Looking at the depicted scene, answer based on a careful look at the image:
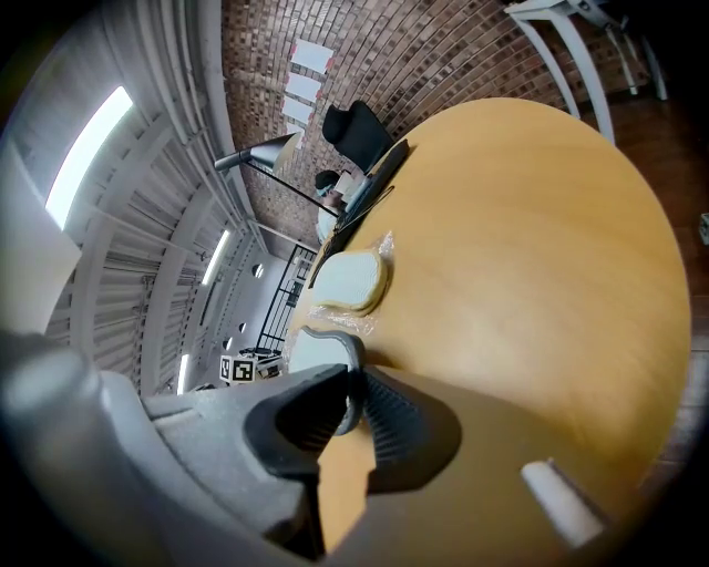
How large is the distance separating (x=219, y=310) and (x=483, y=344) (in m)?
5.839

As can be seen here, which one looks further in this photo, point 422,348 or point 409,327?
point 409,327

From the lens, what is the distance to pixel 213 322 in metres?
4.023

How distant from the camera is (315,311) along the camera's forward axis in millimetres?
435

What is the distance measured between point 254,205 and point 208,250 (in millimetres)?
1644

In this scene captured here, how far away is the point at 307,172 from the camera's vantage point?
1988mm

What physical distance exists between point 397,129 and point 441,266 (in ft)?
5.350

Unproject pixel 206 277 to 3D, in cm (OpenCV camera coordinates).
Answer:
(-305.0, -12.1, 276.5)

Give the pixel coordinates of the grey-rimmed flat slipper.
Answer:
(322,347)

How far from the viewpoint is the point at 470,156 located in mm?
136

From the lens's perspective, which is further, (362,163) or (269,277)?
(269,277)

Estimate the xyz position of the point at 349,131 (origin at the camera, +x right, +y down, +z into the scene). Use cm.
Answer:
(-4.7, -109.2, 96.1)

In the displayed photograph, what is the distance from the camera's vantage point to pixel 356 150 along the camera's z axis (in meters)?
1.089

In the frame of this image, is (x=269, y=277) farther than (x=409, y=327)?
Yes

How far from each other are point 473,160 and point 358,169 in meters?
1.985

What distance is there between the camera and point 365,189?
0.351 m

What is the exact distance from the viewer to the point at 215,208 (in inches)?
112.80

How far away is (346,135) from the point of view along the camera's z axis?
1.009 meters
